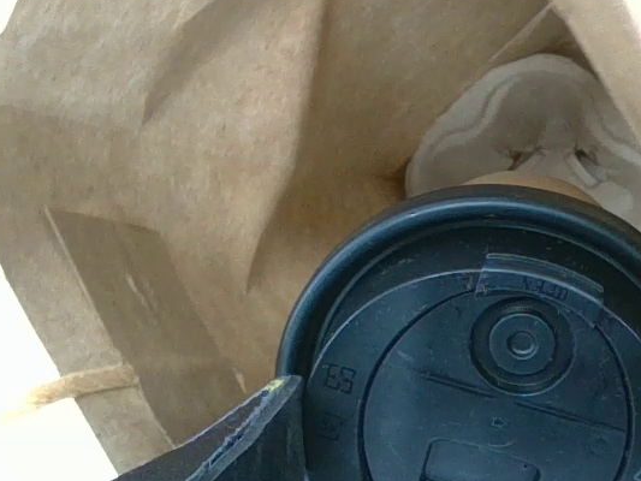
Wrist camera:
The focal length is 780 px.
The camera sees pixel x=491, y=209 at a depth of 13.7 centimetres.
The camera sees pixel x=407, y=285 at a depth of 13.4 centimetres.
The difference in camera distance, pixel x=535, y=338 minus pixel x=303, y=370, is -2.1 centimetres.
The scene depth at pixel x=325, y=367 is 14.3 centimetres.
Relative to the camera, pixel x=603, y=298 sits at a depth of 12.4 centimetres.
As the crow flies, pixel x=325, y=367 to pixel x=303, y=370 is 0.9 centimetres.
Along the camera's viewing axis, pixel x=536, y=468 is 13.7 centimetres out.
